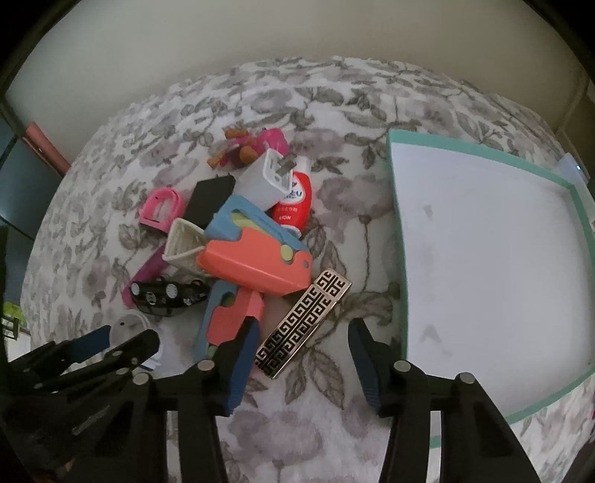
**Question:** For reaching the white plug, does the patterned gold-and-black bar go up or down in the picture?
**Answer:** up

**Question:** Would you say the patterned gold-and-black bar is narrower than 0.85 cm? Reply YES or NO.
**Answer:** NO

